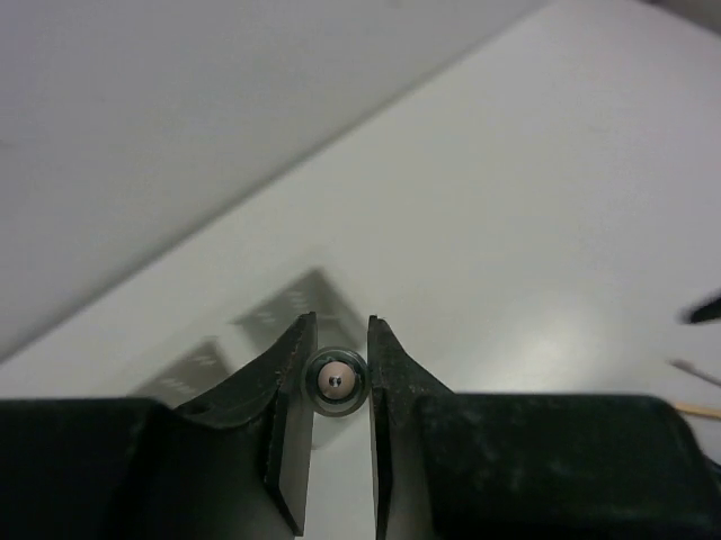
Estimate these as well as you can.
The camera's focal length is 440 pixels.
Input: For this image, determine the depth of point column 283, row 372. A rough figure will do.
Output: Roughly 4 inches
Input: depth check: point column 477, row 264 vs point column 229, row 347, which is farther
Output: Point column 477, row 264
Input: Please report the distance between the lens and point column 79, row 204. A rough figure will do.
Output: Roughly 16 inches
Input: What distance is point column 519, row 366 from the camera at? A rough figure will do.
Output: Roughly 17 inches
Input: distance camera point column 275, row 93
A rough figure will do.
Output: Roughly 19 inches
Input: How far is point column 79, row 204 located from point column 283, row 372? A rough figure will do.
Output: Roughly 16 inches
